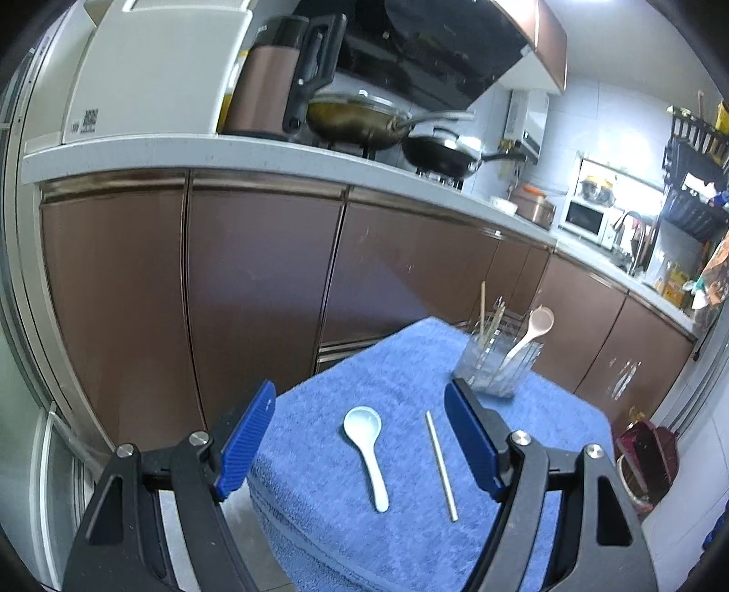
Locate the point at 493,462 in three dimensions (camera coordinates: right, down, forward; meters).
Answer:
(0.040, 0.047, 0.068)

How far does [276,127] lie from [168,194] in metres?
0.20

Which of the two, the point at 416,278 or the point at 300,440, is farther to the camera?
the point at 416,278

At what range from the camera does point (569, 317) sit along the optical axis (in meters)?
1.06

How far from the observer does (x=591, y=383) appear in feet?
3.13

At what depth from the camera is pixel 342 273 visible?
0.53 metres

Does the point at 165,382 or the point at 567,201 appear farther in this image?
the point at 567,201

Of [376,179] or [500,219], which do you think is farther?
[500,219]

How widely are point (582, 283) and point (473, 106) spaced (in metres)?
1.08

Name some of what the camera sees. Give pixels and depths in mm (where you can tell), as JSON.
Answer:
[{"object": "beige wooden spoon", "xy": [531, 332], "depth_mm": 464}, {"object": "blue towel", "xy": [410, 537], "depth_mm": 228}, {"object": "white ceramic spoon", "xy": [367, 450], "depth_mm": 324}, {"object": "clear utensil holder", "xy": [496, 364]}, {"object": "single pale chopstick", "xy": [440, 465], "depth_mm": 325}]

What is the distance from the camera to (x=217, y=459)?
0.216ft

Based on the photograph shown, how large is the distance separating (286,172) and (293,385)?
443 millimetres

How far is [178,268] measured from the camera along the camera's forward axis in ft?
1.16

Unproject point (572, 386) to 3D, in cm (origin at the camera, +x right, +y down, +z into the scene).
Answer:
(104.3, 39.5, 104.0)

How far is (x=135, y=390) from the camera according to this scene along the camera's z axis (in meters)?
0.38

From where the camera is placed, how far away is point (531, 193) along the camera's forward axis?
54.10 inches

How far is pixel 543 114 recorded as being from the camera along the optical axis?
4.068 ft

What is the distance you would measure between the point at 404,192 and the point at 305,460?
0.48 metres
